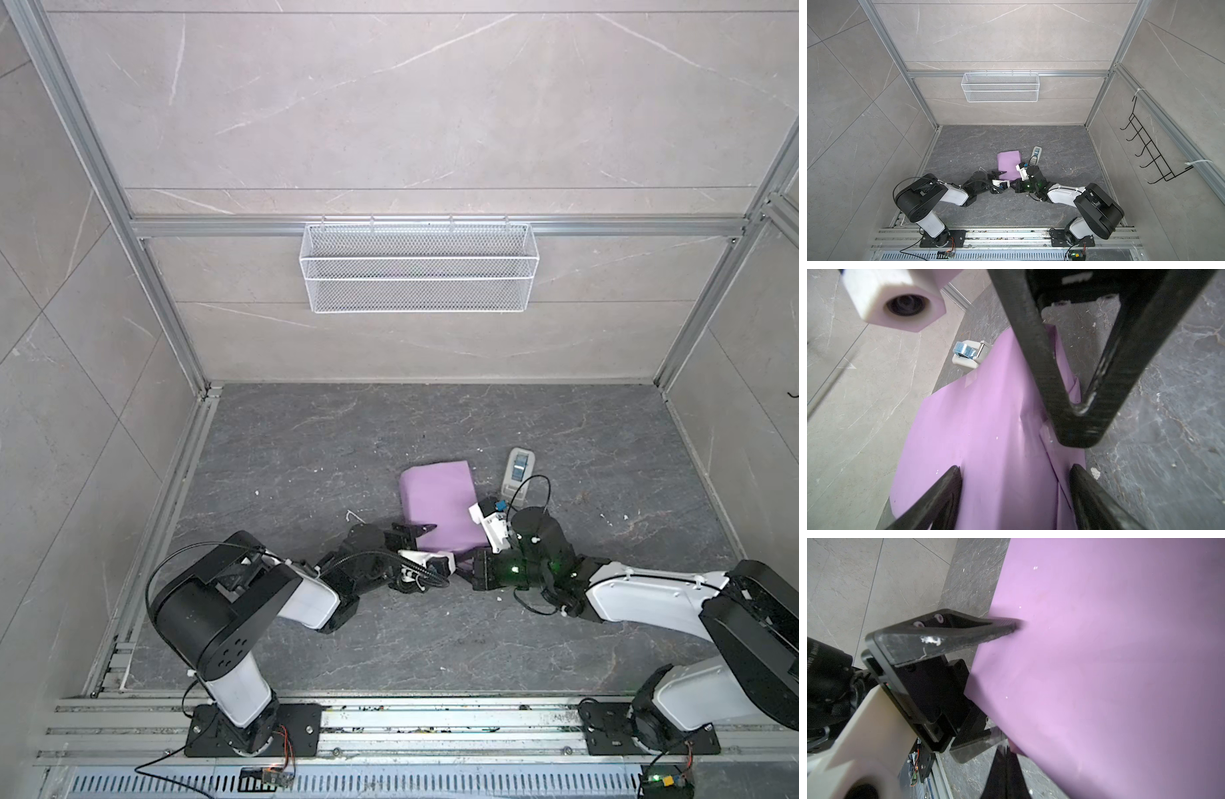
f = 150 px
1. How far is the dispenser at pixel (968, 356) from the fingertips, broken down into sideways, up-down and forward-back? (Unit: inches) Just the number. Positive means left and up and forward.
3.4, 0.8, 8.7
